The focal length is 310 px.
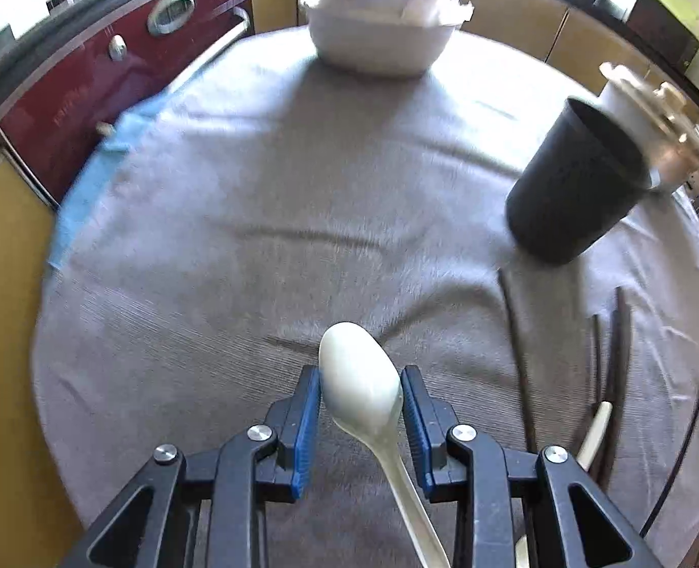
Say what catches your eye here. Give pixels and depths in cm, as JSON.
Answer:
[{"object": "white plastic spoon", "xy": [359, 379], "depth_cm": 10.1}]

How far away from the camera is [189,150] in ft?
0.78

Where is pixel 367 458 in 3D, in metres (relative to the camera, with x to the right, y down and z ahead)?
(0.009, 0.093, 0.149)

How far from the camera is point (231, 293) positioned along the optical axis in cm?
18.4

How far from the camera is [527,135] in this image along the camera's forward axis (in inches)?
10.78

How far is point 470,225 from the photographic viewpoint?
214 mm

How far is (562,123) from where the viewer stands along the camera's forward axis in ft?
0.46

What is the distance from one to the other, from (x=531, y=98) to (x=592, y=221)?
285 mm

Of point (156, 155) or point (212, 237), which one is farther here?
point (156, 155)

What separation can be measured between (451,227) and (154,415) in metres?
0.23

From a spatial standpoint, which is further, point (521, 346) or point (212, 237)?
point (212, 237)

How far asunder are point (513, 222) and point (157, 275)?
262 millimetres

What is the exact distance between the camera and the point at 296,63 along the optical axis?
308mm

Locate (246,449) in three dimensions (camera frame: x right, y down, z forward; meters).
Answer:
(-0.025, 0.039, 0.064)

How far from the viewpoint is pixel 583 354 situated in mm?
175

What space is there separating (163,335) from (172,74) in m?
0.41

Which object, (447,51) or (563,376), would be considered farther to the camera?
(447,51)

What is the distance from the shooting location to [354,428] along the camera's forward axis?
9.6 centimetres
